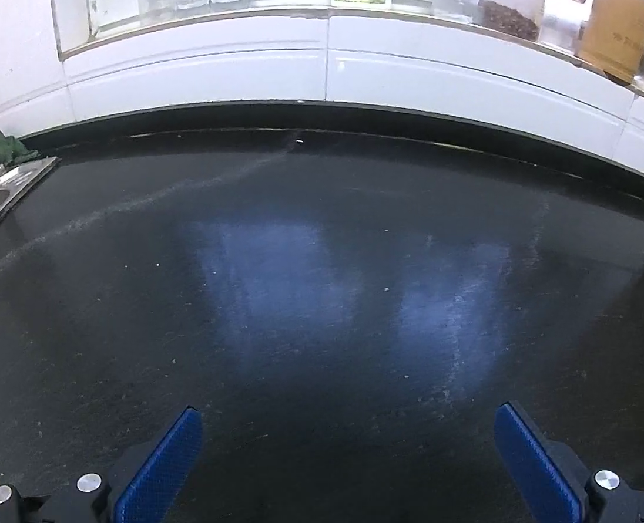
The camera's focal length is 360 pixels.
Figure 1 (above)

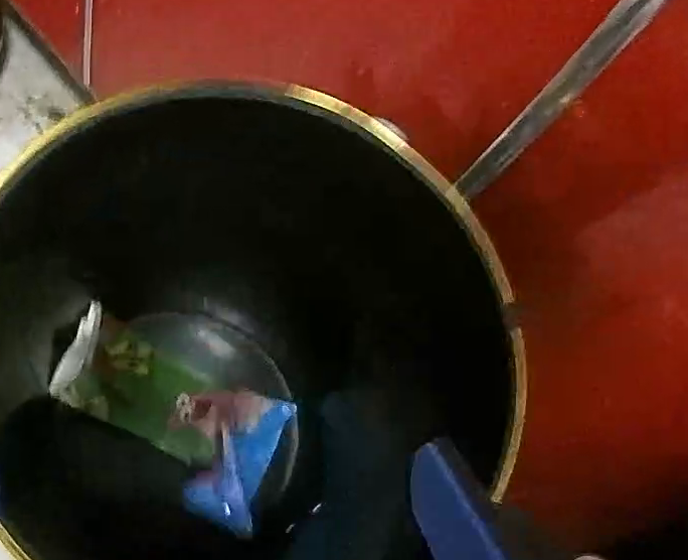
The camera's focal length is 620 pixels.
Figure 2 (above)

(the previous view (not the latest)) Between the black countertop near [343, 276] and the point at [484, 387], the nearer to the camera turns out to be the point at [484, 387].
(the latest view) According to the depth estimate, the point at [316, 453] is forty centimetres from the camera.
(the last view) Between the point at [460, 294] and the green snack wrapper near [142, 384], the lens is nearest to the point at [460, 294].
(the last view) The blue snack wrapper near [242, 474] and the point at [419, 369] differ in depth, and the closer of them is the point at [419, 369].
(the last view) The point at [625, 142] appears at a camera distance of twenty-seven centimetres.
